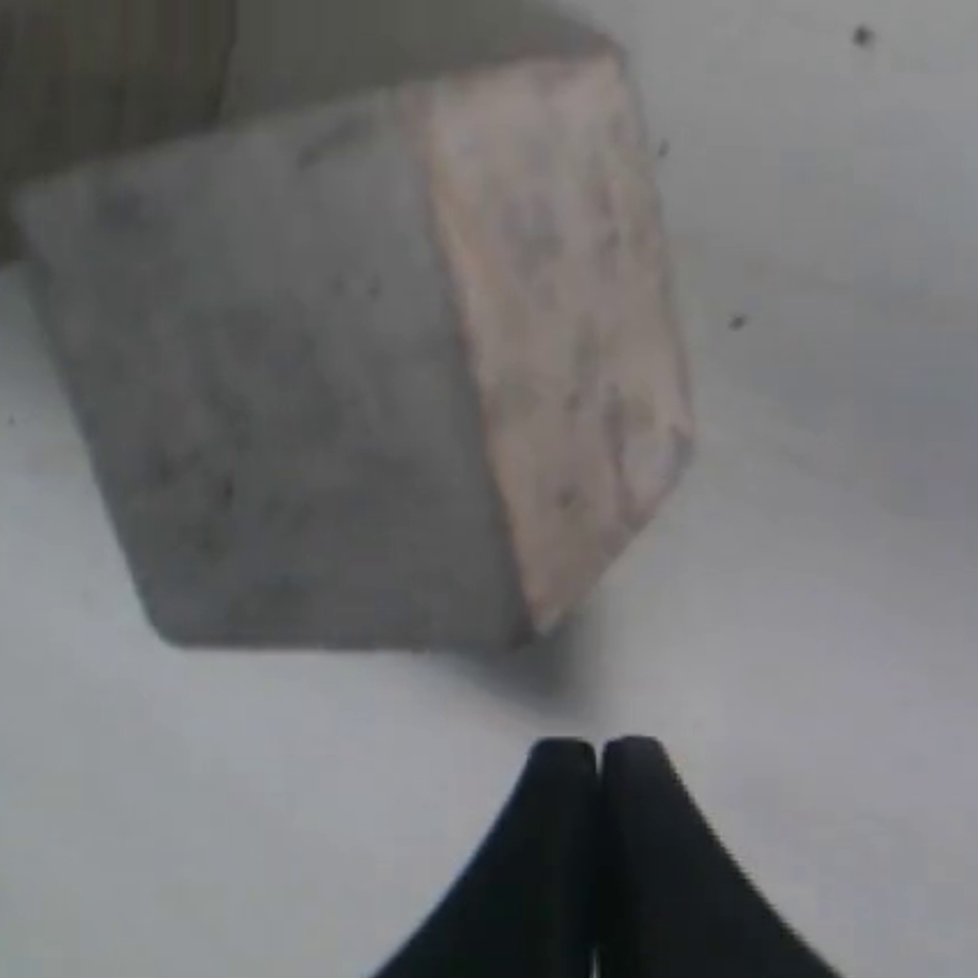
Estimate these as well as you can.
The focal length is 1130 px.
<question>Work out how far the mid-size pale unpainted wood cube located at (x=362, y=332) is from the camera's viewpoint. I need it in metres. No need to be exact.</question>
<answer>approximately 0.08 metres</answer>
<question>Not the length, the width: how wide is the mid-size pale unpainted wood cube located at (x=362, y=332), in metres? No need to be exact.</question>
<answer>approximately 0.05 metres</answer>
